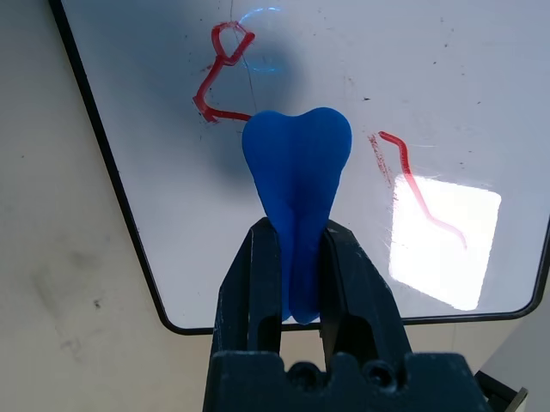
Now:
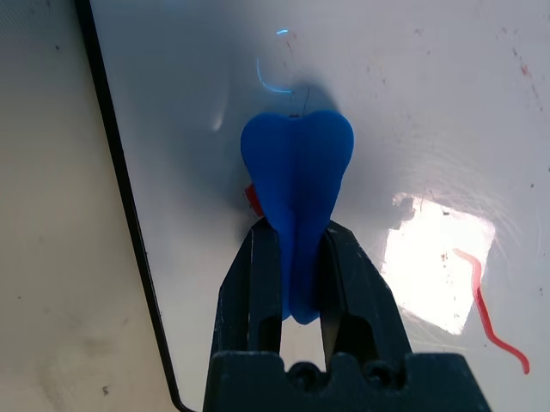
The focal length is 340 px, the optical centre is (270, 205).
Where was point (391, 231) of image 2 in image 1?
hidden
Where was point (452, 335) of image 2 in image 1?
[397, 224]
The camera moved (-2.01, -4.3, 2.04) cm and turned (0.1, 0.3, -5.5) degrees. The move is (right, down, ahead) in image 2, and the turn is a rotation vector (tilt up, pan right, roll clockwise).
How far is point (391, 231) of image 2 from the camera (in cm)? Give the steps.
In image 1: hidden, so can't triangulate
Depth ≈ 13.6 cm
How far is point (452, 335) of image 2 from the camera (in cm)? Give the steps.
In image 1: (397, 224)
Lens distortion: small
Without the rotation = (397, 224) rotated by (-0.1, -0.3, 5.5) degrees = (393, 237)
Shift in y = 237 − 335 = -98 px
Pixels from centre = 237 − 205 = 32 px
Depth = (focal length × move down − pixels from centre × move ahead) / shift = (340 × (-4.3) − 32 × 2.04) / (-98) = (-1462 − 65.28) / (-98) = -1527.28 / (-98) = 15.6 cm
